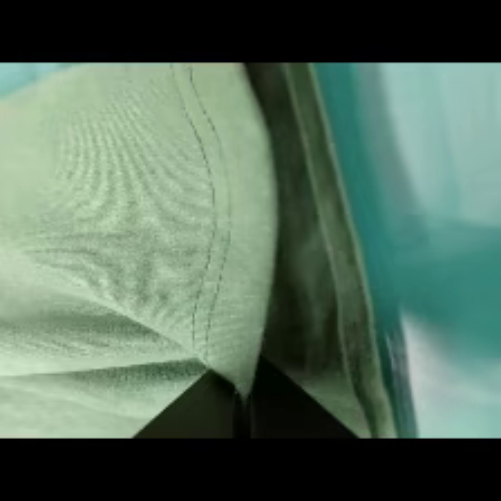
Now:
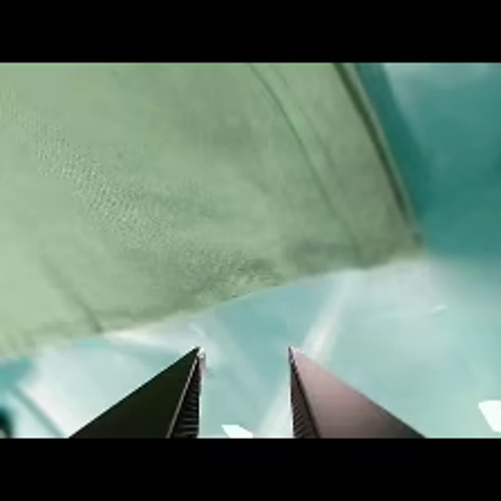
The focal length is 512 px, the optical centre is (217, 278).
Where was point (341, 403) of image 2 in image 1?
on the gripper
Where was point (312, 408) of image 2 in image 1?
on the gripper
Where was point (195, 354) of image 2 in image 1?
on the gripper
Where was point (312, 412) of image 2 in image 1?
on the gripper
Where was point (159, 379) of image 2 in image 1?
on the gripper
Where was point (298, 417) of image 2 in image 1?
on the gripper
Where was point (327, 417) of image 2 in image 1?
on the gripper
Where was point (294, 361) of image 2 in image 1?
on the gripper
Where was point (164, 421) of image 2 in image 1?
on the gripper
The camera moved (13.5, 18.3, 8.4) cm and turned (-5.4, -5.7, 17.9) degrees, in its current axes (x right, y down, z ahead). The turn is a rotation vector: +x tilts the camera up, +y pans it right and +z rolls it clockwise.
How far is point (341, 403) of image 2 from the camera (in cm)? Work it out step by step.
Same point in image 1: it moves with the camera, so can't triangulate
Estimated depth ≈ 12.2 cm
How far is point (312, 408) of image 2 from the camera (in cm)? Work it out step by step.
Same point in image 1: it moves with the camera, so can't triangulate
Estimated depth ≈ 12.9 cm
